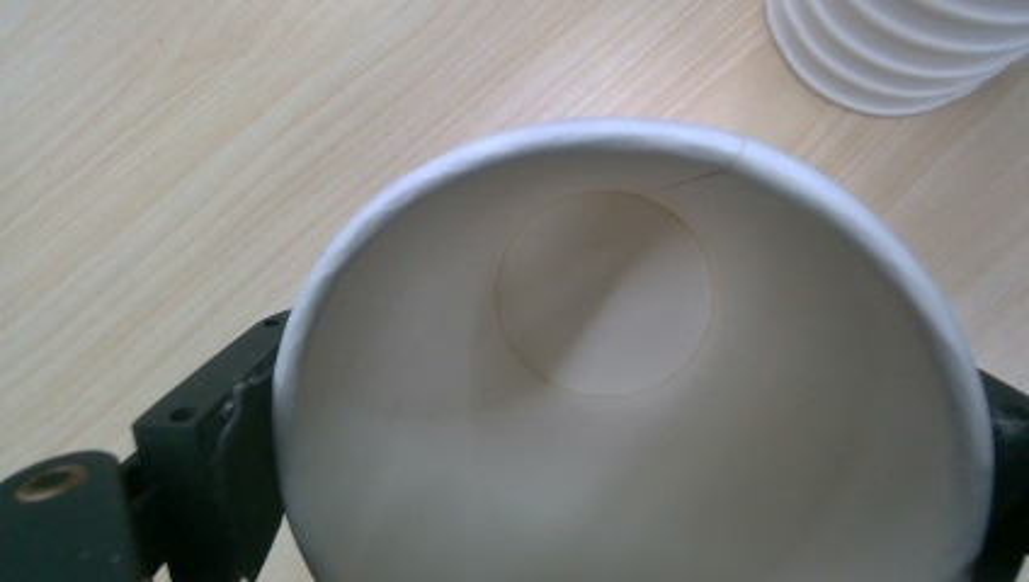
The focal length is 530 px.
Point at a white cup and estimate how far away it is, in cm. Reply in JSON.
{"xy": [627, 381], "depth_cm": 13.7}
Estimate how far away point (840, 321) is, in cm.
7.3
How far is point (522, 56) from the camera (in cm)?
20.1
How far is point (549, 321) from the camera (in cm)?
14.1
